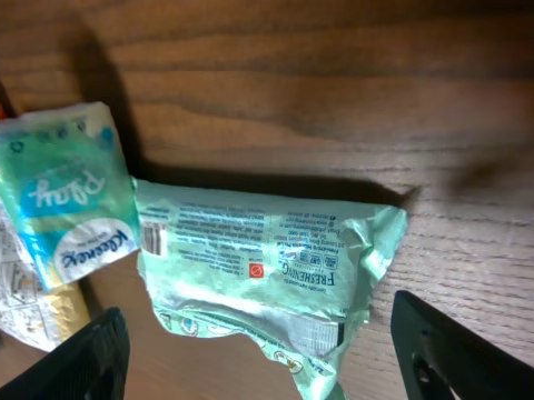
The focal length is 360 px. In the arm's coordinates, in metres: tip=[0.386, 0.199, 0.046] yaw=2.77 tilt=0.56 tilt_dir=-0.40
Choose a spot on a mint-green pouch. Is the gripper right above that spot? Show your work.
Mint-green pouch: at (264, 266)
Going straight down, the gripper lands at: (298, 274)
Gap right in the image ≈ -0.013 m
Gap up in the image ≈ -0.003 m
Image right, in the arm's axes = (cos(yaw), sin(yaw)) = (cos(2.77), sin(2.77)) = (-0.932, 0.363)
Image up, in the arm's axes = (-sin(yaw), cos(yaw)) = (-0.363, -0.932)
Move = gap right × image right + gap up × image up = -0.013 × (-0.932, 0.363) + (-0.003) × (-0.363, -0.932) = (0.013, -0.002) m
Target = tip + move = (0.386, 0.199) + (0.013, -0.002) = (0.399, 0.197) m
Length of the move = √(0.013² + (-0.002)²) = 0.013 m
Lined up (within 0.02 m)? 0.013 < 0.02, so yes
